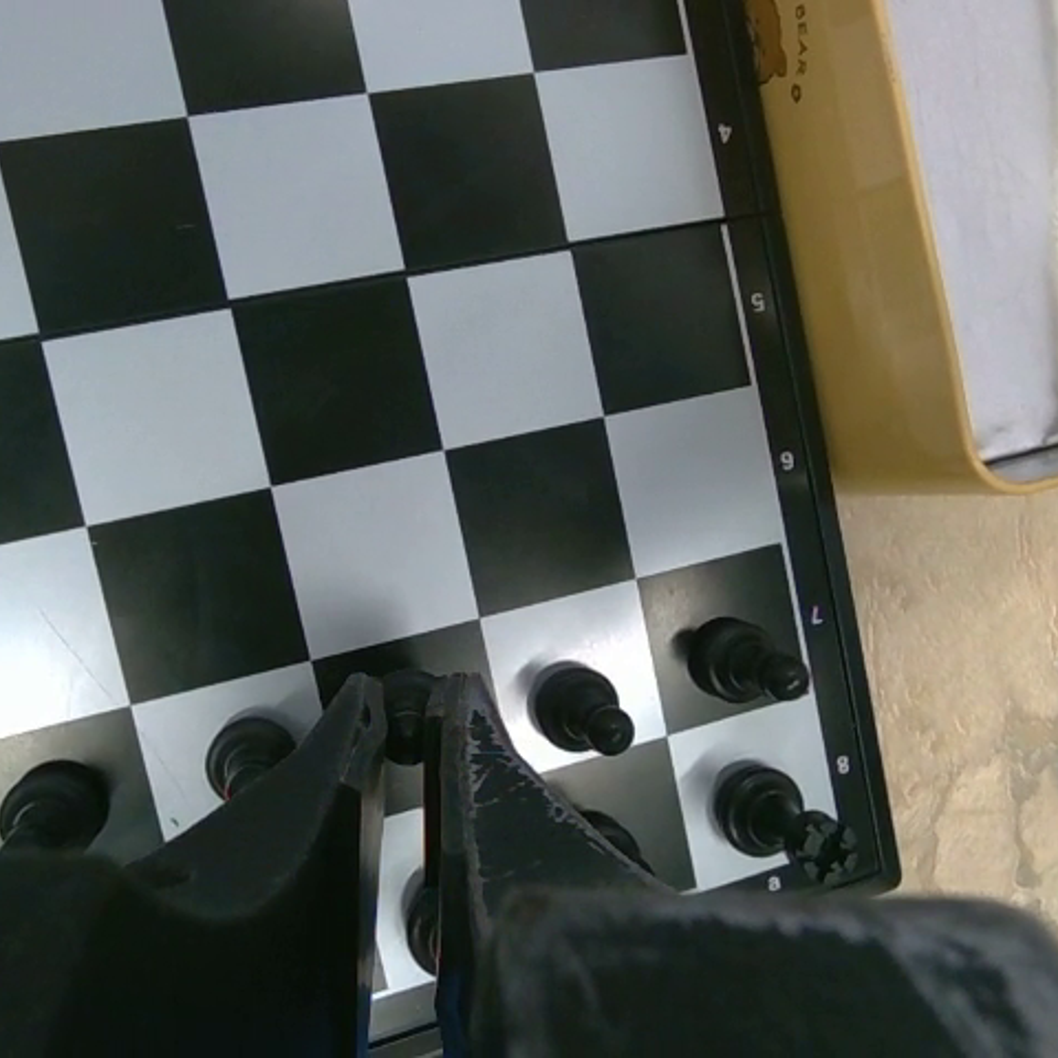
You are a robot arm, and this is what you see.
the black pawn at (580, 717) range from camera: 17.3 cm
